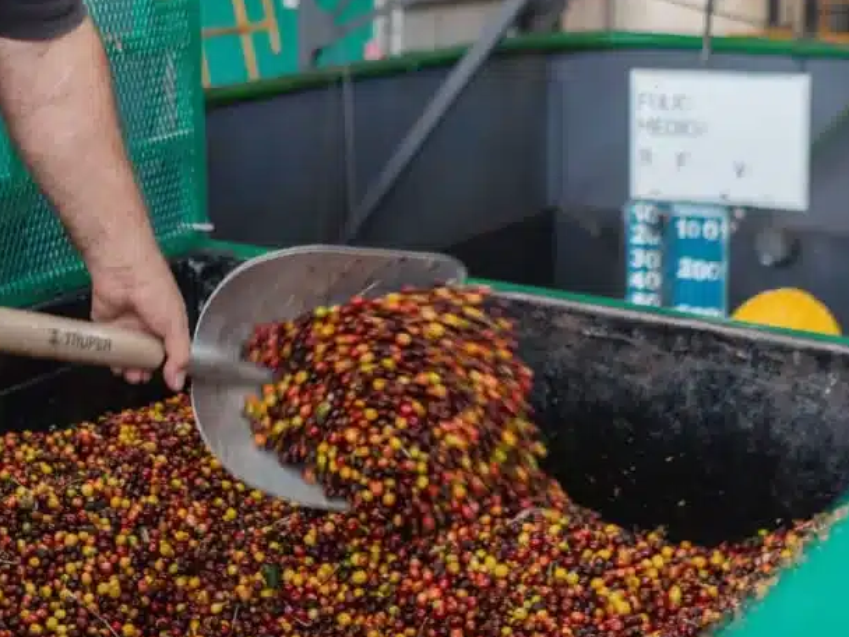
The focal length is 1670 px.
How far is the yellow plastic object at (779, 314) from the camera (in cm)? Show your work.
Edges: (732, 311), (841, 327)
Physical size ~ 30.5 cm
Size in the image = sqrt((841 - 732)**2 + (327 - 311)**2) = 110 px
Distance from the camera = focal length * physical size / size in the image = 1670 * 30.5 / 110 = 463.0 cm
